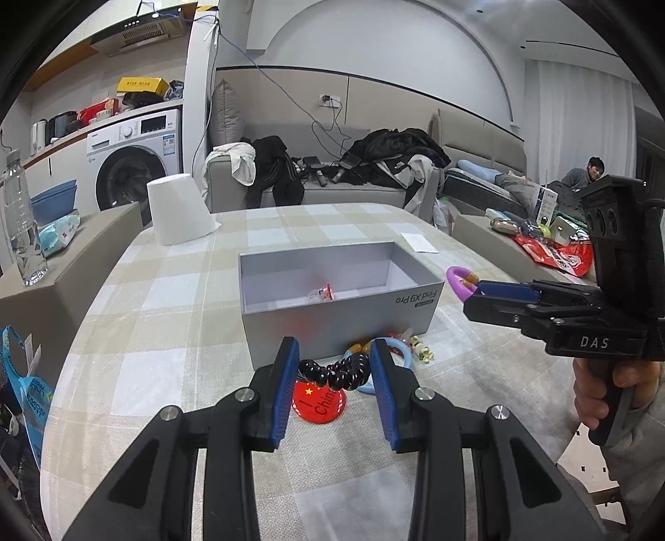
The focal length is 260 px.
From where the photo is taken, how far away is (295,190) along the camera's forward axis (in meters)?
1.178

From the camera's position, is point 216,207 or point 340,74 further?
point 340,74

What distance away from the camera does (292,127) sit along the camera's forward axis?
5.148 feet

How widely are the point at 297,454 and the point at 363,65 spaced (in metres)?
2.297

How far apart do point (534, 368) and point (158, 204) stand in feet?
1.970

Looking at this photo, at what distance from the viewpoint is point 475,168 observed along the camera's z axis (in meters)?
1.843

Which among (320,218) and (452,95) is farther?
(452,95)

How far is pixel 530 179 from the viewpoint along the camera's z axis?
2455 millimetres

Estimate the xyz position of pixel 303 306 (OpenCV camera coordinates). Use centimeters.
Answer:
(-2.1, 1.6, 18.4)

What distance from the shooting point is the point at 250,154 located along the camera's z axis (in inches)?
42.41

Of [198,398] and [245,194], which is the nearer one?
[198,398]

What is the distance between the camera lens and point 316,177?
128.0cm

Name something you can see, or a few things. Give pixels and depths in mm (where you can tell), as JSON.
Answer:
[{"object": "light blue ring", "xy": [401, 354]}, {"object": "black beaded bracelet", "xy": [335, 373]}, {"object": "checked tablecloth", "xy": [137, 333], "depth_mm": 215}, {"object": "open grey box", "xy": [333, 308], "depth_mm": 194}, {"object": "red round badge", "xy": [318, 402], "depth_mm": 177}]

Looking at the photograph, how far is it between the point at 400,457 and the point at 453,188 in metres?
2.229

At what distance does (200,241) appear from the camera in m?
0.417

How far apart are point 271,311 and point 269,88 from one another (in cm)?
190.1

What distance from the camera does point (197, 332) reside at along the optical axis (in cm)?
23.3

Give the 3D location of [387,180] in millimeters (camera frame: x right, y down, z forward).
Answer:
(328, -614, 1412)
